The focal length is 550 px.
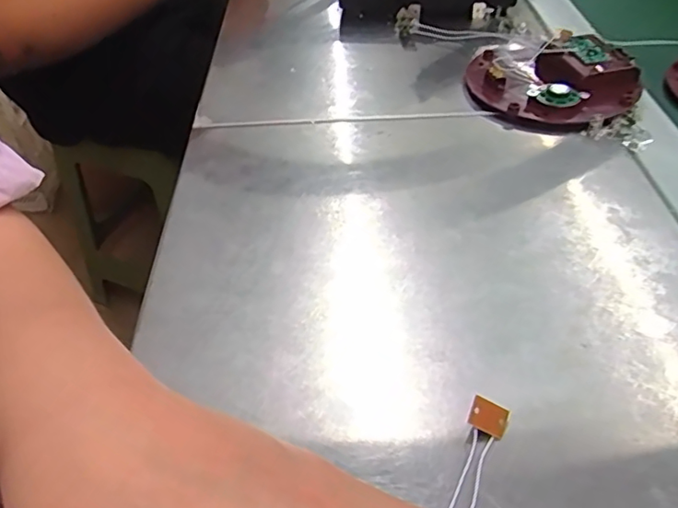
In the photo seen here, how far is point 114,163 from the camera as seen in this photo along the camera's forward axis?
0.928m

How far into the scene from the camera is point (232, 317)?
0.923 ft

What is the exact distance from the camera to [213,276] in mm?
304

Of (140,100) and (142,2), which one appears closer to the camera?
(142,2)

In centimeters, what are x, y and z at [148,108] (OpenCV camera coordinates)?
(-26.6, -20.4, 75.7)

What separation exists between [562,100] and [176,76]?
1.648ft

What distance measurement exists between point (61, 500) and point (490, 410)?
0.171m

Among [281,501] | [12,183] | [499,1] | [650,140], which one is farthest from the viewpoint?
[499,1]

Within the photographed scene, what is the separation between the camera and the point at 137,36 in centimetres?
70.1

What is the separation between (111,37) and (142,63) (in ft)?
0.172

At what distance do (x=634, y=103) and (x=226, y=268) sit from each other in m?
0.307

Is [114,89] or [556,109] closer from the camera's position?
[556,109]

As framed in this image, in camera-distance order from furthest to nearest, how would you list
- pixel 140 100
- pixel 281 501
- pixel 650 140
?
pixel 140 100 → pixel 650 140 → pixel 281 501

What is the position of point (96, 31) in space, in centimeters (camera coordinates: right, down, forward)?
(-32.2, -29.5, 71.4)

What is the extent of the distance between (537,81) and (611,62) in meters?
0.049

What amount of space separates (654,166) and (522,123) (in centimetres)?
8.7

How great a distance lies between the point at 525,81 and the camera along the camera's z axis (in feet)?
1.413

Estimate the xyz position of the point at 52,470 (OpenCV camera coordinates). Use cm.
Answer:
(-7.1, 5.4, 13.3)

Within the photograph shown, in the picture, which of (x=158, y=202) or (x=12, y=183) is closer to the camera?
(x=12, y=183)

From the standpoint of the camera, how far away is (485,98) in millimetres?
416

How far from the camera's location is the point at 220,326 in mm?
280

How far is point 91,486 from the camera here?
128 millimetres

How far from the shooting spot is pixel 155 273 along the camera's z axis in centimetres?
30.5
